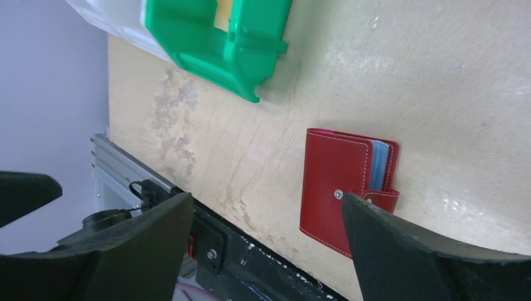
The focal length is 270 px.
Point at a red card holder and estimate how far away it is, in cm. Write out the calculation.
Pixel: (338, 156)
Opposite edges: (302, 190), (397, 198)
Span in pixels = sqrt((397 - 302)^2 + (198 - 190)^2) = 95 px
True span ≈ 8.3 cm
Depth = focal length * true span / span in pixels = 270 * 8.3 / 95 = 23.6 cm
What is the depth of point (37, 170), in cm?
49.7
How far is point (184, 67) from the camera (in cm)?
31.0
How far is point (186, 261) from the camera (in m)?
0.439
